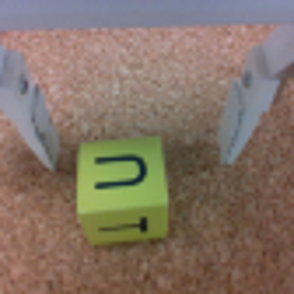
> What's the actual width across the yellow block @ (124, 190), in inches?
About 1.4 in across.
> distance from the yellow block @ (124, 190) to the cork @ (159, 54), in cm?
It comes to 12.6 cm.
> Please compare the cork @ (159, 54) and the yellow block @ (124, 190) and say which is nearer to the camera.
The yellow block is in front.
